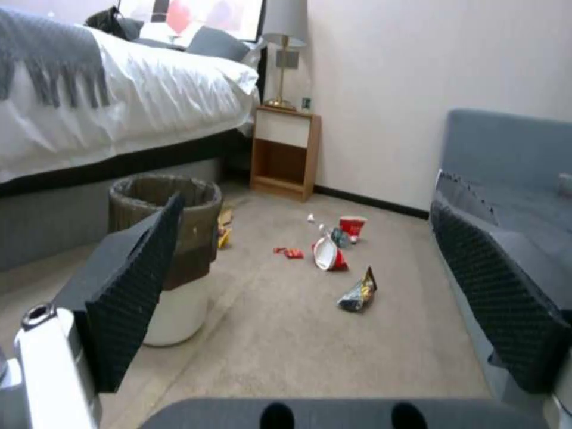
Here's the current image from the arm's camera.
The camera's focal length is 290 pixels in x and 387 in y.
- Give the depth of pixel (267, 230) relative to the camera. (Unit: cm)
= 136.6
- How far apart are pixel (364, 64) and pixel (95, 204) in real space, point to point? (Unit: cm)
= 161.3
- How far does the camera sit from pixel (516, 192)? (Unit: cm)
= 121.9
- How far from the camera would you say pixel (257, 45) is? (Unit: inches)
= 76.0
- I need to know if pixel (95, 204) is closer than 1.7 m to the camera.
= Yep
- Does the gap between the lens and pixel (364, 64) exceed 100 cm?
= Yep
